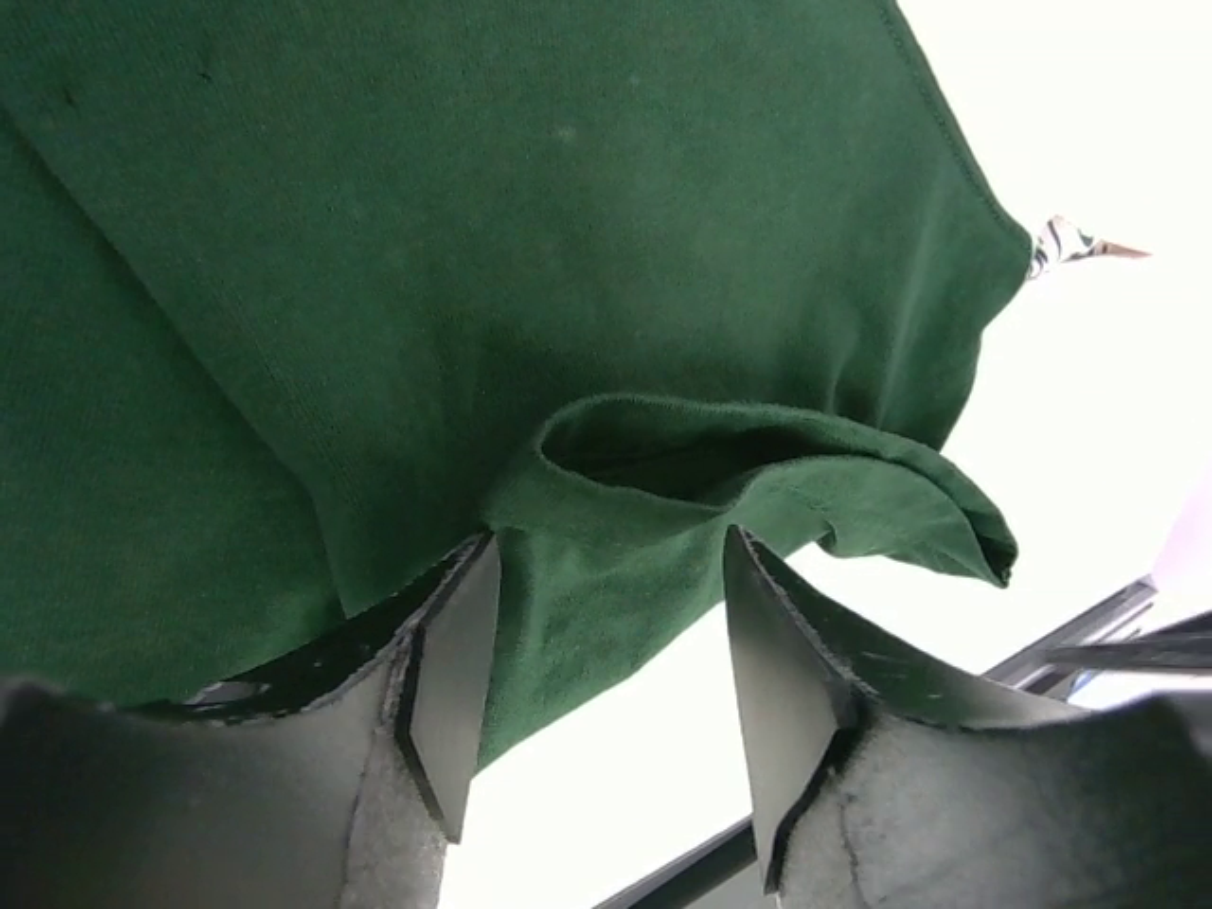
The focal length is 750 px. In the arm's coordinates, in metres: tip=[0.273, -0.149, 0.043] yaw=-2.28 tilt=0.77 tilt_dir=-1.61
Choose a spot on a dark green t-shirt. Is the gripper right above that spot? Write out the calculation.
Dark green t-shirt: pixel (375, 279)
Where the gripper would land: (605, 548)
Offset right in the image ≈ -0.033 m
Offset up in the image ≈ 0.055 m
Image right, in the arm's axes = (cos(yaw), sin(yaw)) = (cos(-2.28), sin(-2.28)) = (-0.651, -0.759)
Image up, in the arm's axes = (-sin(yaw), cos(yaw)) = (0.759, -0.651)
Move = offset right × image right + offset up × image up = -0.033 × (-0.651, -0.759) + 0.055 × (0.759, -0.651) = (0.063, -0.011) m
New position = tip + move = (0.273, -0.149) + (0.063, -0.011) = (0.336, -0.160) m
Length of the move = √(0.063² + (-0.011)²) = 0.064 m
Lined up (within 0.02 m)? 0.064 ≥ 0.02, so no
